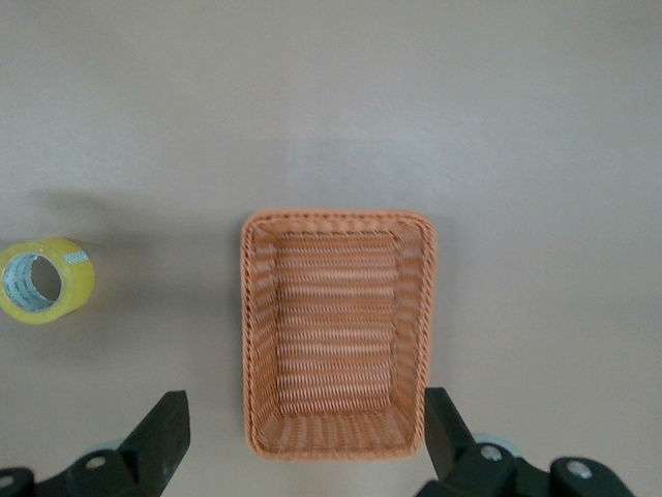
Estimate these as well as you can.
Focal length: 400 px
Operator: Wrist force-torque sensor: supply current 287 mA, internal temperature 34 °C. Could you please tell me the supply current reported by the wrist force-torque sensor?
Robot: The reported supply current is 287 mA.
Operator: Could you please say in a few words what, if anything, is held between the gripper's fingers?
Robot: Nothing is held between them.
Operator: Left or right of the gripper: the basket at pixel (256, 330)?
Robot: left
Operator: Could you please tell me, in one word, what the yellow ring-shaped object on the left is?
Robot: Tape
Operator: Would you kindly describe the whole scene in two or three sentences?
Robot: An empty, rectangular woven basket in an orange-brown colour sits on a plain, pale grey surface, with a roll of yellow tape lying to its left. Two black gripper fingers reach in from the bottom edge of the photo, and the right one is close to the basket's lower right side.
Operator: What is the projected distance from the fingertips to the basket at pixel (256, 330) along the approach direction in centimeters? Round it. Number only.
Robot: 36
